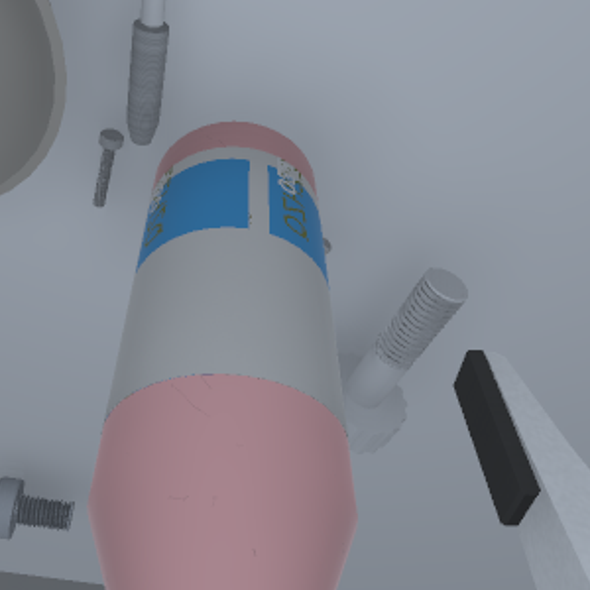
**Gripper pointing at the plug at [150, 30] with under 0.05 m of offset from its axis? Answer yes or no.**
yes

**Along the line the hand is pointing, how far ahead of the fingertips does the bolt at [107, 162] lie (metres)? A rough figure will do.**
0.11 m

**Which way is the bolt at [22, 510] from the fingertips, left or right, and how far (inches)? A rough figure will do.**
left 4 in

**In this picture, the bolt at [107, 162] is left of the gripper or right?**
left

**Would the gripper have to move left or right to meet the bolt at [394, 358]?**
right

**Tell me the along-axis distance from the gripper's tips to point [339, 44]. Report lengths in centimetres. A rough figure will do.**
11 cm

